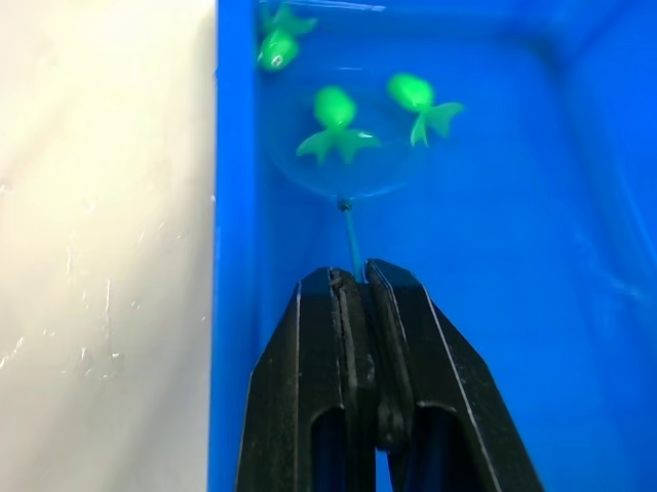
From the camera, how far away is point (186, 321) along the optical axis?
162mm

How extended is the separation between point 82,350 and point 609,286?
226mm

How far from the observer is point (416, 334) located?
65 mm

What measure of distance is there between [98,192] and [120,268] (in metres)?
0.04

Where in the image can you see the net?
(336, 157)

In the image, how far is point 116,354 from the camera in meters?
0.15

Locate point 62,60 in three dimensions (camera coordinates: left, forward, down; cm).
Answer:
(12.9, 19.1, -8.8)

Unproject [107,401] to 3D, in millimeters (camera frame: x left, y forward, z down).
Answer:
(82, 147, 58)

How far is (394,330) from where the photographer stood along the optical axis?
65mm

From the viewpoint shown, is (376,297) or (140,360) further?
(140,360)

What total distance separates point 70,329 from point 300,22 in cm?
16.5

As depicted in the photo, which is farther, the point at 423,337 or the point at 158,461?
the point at 158,461

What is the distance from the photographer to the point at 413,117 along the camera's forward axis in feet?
0.62

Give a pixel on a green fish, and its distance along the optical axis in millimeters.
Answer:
[331, 111], 167 millimeters

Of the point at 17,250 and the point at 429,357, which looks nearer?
the point at 429,357

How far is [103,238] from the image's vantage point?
0.546ft

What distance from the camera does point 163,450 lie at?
14.5cm

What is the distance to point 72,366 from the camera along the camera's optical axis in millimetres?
148

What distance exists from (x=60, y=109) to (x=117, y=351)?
116 mm
